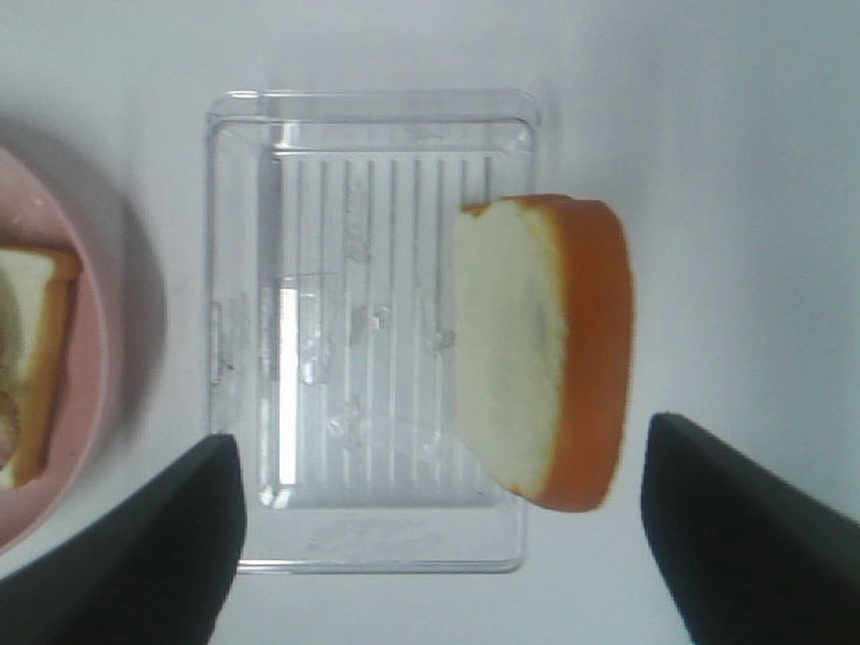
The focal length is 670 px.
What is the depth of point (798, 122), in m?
0.313
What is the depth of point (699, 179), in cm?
31.6
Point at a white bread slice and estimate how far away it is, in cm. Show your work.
Pixel: (36, 276)
Endpoints: (40, 249), (40, 472)
Apparent size = 472 - 249 = 223 px
Physical size ~ 10.5 cm
Distance from the camera = focal length * physical size / apparent size = 670 * 10.5 / 223 = 31.5 cm
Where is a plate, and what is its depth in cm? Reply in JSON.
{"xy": [34, 218], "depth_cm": 31.3}
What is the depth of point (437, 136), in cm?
31.6
